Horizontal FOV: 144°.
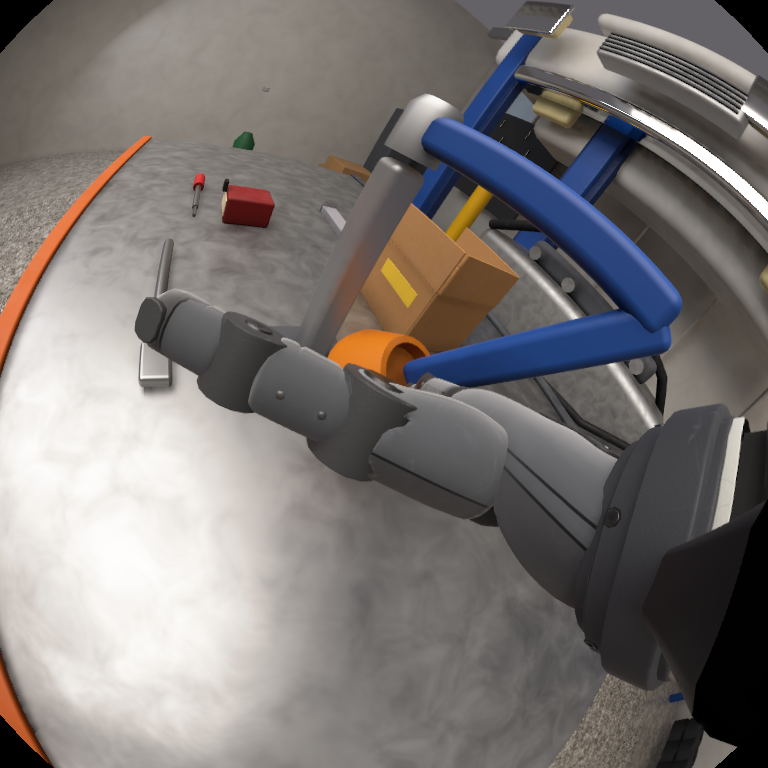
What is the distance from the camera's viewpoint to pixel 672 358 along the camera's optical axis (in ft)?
7.265

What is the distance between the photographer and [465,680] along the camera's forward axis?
7.86 inches

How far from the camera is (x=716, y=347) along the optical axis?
1770mm

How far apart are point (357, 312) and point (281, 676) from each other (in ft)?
1.633

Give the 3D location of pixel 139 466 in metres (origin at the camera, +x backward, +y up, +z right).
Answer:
(-0.202, -0.073, -0.216)

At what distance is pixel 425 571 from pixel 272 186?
979 millimetres

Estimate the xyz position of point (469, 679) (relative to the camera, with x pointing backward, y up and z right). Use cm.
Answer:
(-20.1, -30.6, 8.9)

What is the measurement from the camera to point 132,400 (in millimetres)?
231

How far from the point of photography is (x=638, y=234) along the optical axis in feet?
7.261

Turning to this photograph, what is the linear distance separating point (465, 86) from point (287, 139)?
3242 millimetres

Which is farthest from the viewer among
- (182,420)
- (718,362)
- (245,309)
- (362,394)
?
(718,362)

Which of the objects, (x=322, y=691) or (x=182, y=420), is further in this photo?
(x=182, y=420)

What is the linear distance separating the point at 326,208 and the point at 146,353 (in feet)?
2.126

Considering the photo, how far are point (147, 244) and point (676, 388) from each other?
3.967 metres

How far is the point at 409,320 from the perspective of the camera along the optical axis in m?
0.454

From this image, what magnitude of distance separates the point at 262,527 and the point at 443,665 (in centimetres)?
22.6

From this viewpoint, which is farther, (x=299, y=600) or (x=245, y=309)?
(x=245, y=309)

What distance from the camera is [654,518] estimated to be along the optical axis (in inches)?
1.22

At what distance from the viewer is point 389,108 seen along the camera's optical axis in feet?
11.448

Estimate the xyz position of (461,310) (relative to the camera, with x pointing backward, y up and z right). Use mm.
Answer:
(-464, 116, 123)

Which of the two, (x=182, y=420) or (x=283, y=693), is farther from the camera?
(x=182, y=420)

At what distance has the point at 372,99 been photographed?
3268 millimetres

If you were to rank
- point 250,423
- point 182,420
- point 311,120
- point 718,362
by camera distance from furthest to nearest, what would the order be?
point 311,120 → point 718,362 → point 250,423 → point 182,420
